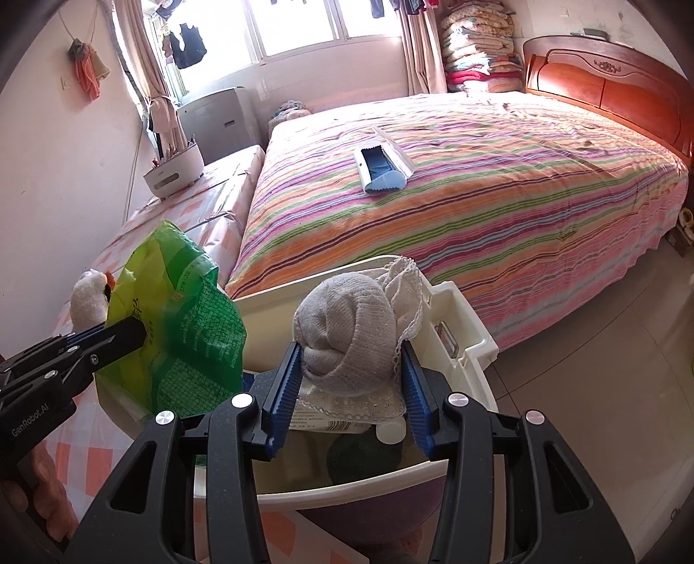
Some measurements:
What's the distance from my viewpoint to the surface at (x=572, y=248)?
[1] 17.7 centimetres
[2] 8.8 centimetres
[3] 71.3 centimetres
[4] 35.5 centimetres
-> 4
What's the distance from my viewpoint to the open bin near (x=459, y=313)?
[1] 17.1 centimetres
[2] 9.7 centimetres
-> 1
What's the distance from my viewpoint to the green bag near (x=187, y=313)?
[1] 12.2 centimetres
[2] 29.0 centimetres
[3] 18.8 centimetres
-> 1
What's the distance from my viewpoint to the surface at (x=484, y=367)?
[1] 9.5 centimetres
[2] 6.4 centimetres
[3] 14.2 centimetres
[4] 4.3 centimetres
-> 3
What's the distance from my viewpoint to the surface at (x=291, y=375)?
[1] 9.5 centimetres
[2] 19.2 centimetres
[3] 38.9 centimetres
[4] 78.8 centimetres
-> 1
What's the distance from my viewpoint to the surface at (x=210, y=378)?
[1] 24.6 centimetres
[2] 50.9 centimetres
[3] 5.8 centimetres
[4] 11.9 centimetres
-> 4
